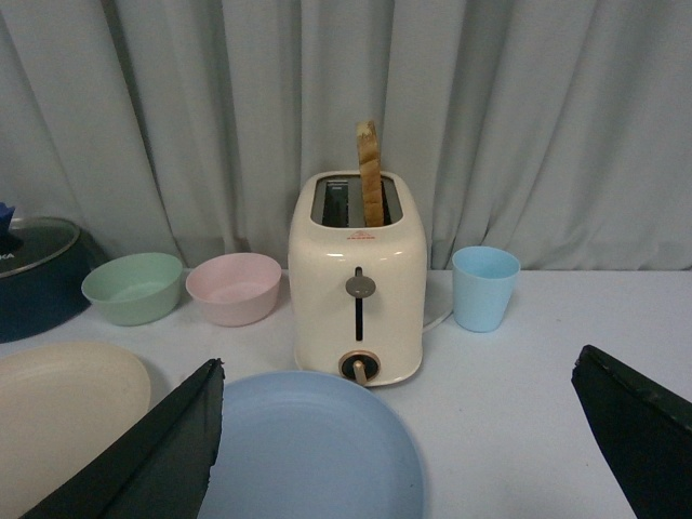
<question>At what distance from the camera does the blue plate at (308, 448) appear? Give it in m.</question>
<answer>0.370 meters</answer>
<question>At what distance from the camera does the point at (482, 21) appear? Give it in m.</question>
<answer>0.448 meters</answer>
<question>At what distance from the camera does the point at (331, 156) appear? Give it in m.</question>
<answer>0.521 meters</answer>
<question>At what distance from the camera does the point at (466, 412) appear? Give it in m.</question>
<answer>0.412 meters</answer>
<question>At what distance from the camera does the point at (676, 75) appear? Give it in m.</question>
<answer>0.460 meters</answer>
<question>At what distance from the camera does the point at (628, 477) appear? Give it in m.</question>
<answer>0.081 meters</answer>
